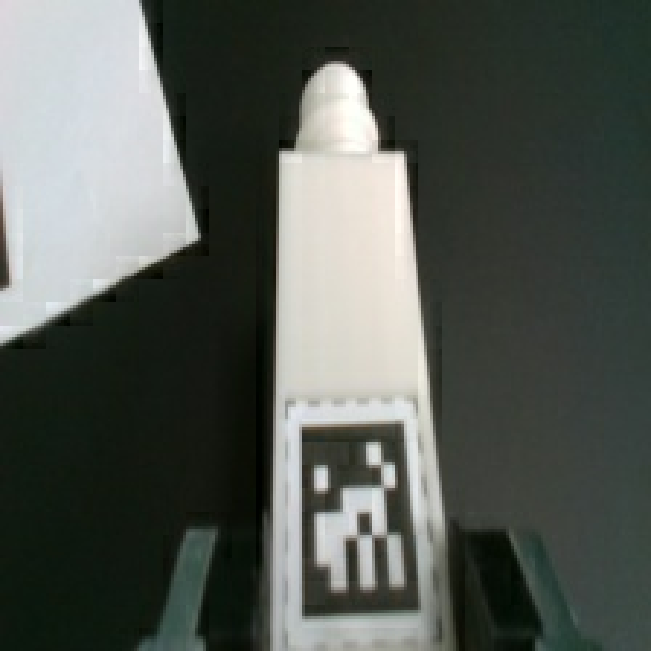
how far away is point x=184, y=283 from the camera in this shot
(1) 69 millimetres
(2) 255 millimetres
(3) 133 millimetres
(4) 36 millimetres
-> (3)
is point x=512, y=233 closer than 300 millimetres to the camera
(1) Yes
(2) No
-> (1)
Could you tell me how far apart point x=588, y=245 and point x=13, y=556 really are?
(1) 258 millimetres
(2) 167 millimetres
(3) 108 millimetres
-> (2)
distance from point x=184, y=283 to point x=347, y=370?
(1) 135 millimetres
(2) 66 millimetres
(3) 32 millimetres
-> (2)
